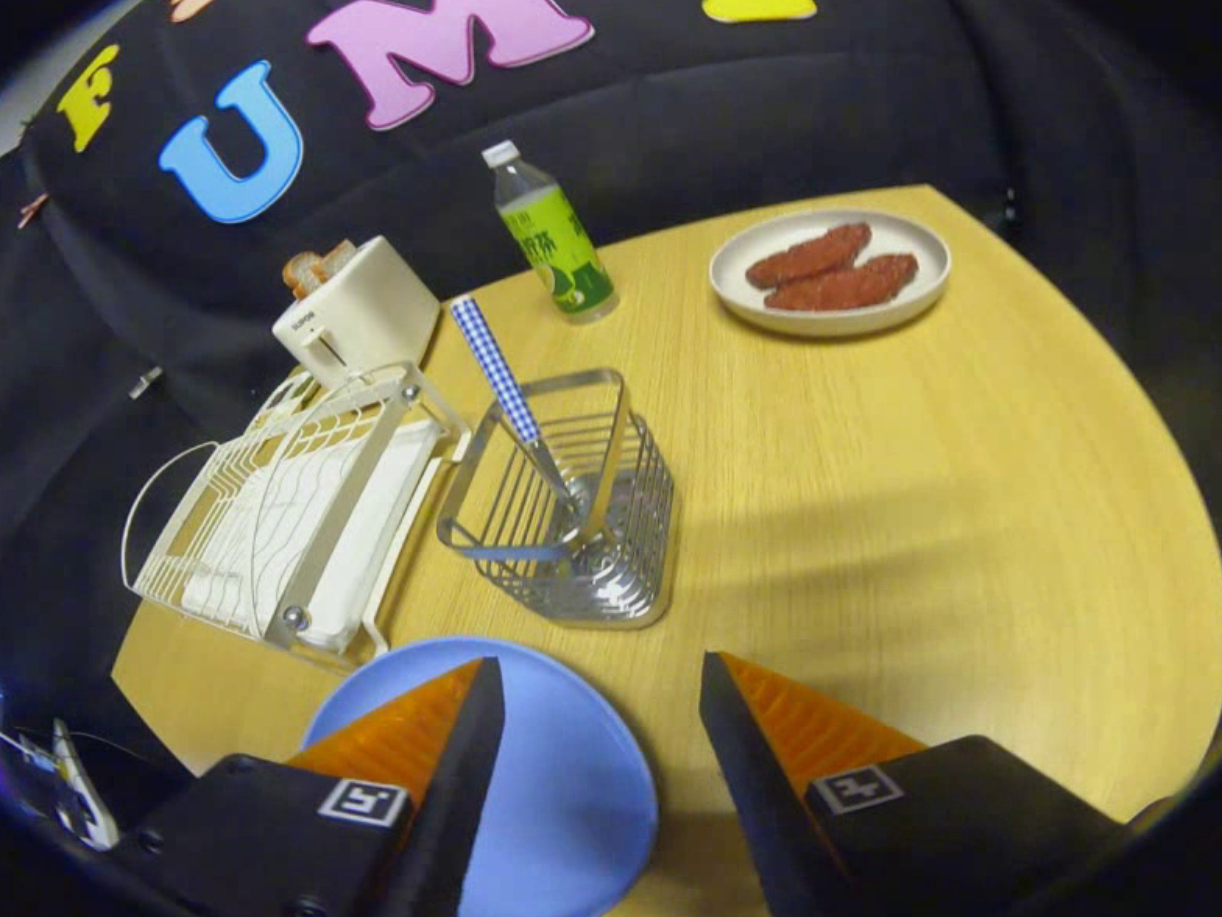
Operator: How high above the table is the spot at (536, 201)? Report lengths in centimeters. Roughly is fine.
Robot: 15
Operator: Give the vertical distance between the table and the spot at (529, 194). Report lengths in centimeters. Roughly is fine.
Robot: 16
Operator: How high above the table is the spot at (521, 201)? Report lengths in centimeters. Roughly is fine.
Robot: 15
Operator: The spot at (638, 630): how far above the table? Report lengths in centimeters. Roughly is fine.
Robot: 0
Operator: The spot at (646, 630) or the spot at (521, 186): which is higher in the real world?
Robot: spot at (521, 186)
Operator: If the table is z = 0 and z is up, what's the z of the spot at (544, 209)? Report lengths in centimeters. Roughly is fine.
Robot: 13
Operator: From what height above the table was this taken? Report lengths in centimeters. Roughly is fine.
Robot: 22
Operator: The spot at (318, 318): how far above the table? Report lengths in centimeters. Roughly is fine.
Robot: 14
